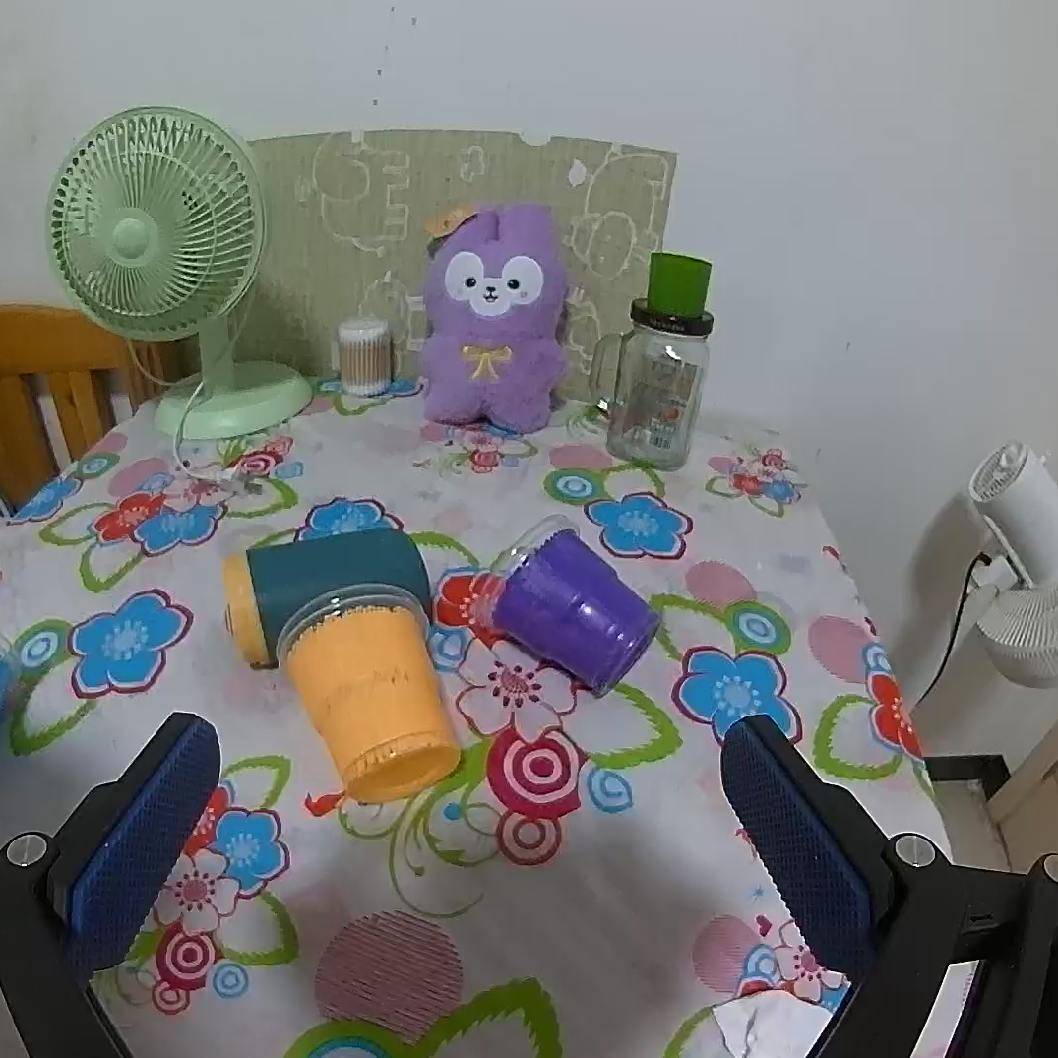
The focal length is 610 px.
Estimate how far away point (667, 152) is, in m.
0.485
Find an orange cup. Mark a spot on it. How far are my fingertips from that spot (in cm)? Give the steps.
Where the fingertips would meet: at (474, 712), depth ≈ 12.9 cm
Orange cup: at (356, 661), depth ≈ 25.5 cm
Ahead = object depth - fingertip depth = 25.5 - 12.9 = 12.6 cm
Right of the fingertips ≈ -5.0 cm
Down from the fingertips ≈ 1.3 cm
Straight-line distance = √(ahead² + right² + down²) = √(12.6² + (-5.0)² + 1.3²) = 13.6 cm
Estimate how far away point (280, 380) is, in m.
0.620
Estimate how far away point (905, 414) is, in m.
0.582
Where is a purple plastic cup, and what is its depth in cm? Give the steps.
Location: (553, 594)
Edge pixels: (528, 649), (610, 567)
Apparent size = √((610 - 528)² + (649 - 567)²) = 116 px
Real size ≈ 6.2 cm
Distance from the camera = focal length · real size / apparent size = 610 · 6.2 / 116 = 32.6 cm
